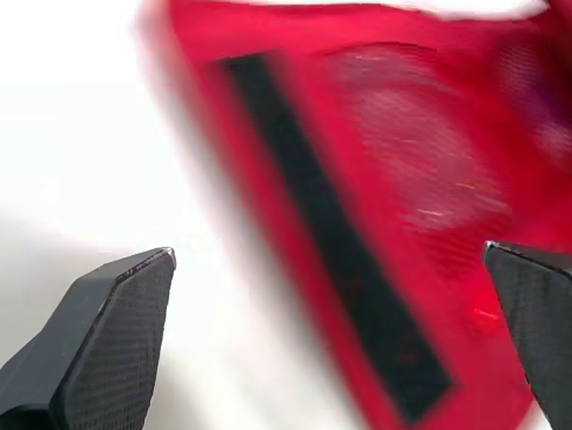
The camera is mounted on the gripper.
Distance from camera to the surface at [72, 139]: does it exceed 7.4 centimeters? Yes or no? yes
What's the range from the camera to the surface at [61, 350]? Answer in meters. 0.061
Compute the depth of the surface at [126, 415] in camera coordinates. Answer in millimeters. 73
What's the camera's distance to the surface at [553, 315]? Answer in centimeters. 7.5
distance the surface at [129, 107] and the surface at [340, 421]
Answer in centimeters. 10.4
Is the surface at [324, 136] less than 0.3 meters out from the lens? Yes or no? yes
